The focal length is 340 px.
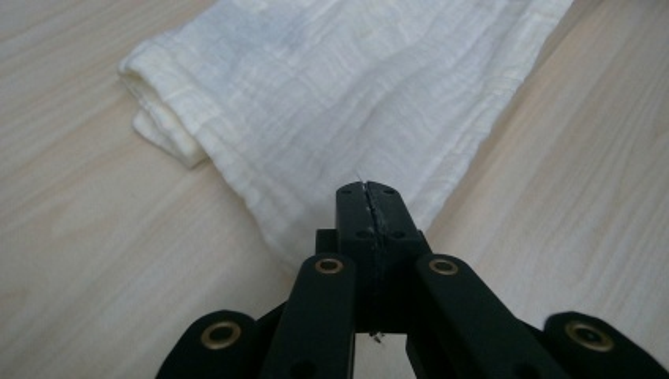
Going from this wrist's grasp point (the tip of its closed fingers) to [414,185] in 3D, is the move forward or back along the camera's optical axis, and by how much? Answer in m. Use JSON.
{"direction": "forward", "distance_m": 0.045}

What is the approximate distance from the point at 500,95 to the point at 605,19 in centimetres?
10.6

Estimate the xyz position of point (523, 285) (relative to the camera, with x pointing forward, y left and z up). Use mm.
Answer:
(146, -81, -41)

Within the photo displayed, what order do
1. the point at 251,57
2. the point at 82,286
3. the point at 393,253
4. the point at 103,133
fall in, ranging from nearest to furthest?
the point at 393,253 → the point at 82,286 → the point at 103,133 → the point at 251,57

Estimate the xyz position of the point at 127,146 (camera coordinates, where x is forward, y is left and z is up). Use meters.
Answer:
(0.165, 0.101, 0.021)

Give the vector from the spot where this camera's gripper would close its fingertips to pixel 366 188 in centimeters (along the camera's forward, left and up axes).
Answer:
(0.3, -0.1, 0.8)

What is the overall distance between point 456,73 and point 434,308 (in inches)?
6.40

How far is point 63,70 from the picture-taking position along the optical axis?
0.181 metres

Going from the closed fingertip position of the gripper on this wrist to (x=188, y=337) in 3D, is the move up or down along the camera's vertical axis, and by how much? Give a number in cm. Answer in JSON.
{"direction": "down", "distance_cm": 1.7}

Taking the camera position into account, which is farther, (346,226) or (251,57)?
(251,57)

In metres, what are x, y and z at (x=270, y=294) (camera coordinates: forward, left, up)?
(0.140, 0.026, -0.043)

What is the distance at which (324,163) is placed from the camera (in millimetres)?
163

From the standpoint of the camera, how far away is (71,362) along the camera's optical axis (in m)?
0.128

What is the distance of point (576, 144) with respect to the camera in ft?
0.579

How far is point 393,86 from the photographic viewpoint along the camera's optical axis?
186mm

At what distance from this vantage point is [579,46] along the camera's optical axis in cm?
20.5

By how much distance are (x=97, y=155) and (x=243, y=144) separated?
0.070m

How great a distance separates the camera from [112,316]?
13.5cm

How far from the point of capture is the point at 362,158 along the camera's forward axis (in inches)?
6.50

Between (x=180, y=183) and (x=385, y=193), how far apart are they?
100mm

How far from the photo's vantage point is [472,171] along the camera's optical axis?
167 millimetres

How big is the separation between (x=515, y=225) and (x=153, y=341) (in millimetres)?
161

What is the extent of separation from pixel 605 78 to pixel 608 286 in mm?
122

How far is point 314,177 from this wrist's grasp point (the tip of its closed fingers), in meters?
0.052

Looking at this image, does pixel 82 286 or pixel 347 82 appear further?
pixel 347 82

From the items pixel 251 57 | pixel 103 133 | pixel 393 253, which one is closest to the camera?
pixel 393 253

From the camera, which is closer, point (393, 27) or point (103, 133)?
point (103, 133)
